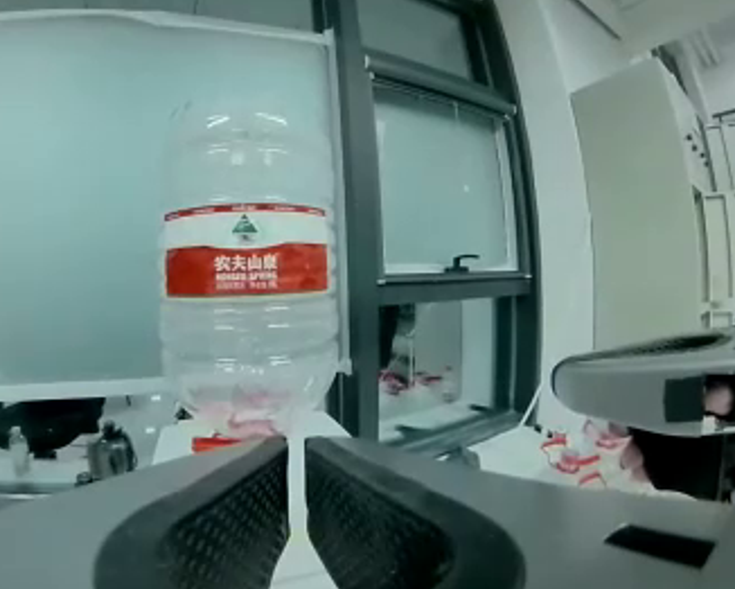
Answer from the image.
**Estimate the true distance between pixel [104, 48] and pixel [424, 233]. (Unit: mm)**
Approximately 1247 millimetres.

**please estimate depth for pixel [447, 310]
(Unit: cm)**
About 175.5 centimetres.

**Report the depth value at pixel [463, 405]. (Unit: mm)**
Roughly 1775 millimetres.

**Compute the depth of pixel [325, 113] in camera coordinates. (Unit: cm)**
About 105.8 centimetres.

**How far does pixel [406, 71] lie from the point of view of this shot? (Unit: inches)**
Close to 44.4 inches.

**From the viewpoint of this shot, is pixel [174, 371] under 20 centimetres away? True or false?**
False

